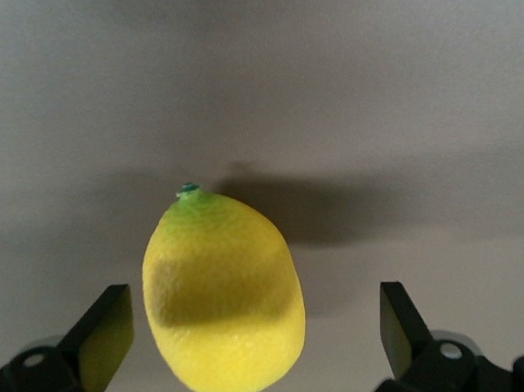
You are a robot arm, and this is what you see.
**How far apart are the jaw tips and the small bright-yellow dimpled lemon at pixel <222, 298> in centimetres? No need to be exact. Number only.**
3

